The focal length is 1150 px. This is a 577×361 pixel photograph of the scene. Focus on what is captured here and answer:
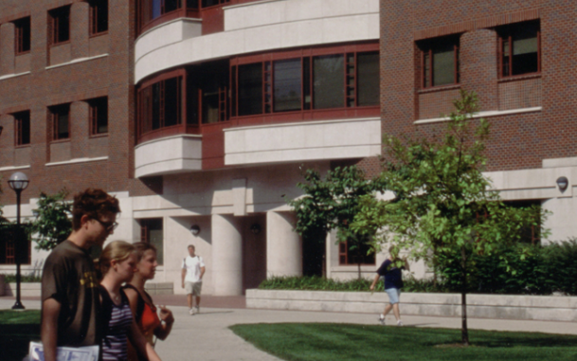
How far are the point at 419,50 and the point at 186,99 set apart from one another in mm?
8512

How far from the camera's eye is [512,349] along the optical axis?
17953 mm

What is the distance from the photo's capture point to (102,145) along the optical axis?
1700 inches

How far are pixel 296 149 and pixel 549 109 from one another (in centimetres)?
789

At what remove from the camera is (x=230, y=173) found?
37.5 meters

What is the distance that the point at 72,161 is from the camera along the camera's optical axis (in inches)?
1741

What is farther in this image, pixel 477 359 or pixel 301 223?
pixel 301 223

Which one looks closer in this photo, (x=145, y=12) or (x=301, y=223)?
(x=301, y=223)

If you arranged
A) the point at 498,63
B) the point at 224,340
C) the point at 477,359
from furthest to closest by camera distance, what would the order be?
the point at 498,63, the point at 224,340, the point at 477,359

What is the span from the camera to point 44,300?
19.2ft

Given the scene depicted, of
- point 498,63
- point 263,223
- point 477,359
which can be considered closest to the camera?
point 477,359

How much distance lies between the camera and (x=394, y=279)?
2324cm

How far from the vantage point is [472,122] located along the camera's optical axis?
30991mm

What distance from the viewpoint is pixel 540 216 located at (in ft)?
74.0

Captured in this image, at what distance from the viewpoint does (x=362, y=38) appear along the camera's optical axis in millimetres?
33161

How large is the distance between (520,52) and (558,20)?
1589 millimetres

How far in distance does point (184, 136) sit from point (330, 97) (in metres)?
5.78

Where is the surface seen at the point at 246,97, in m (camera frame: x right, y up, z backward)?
(-1.27, 2.54, -35.10)

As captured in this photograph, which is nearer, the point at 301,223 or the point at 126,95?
the point at 301,223

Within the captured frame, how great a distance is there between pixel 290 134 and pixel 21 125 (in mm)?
17618

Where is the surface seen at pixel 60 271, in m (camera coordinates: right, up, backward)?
(-1.18, -0.47, -5.97)

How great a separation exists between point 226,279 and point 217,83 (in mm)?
6405

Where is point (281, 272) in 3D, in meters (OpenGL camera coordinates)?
(-0.20, -2.80, -35.25)
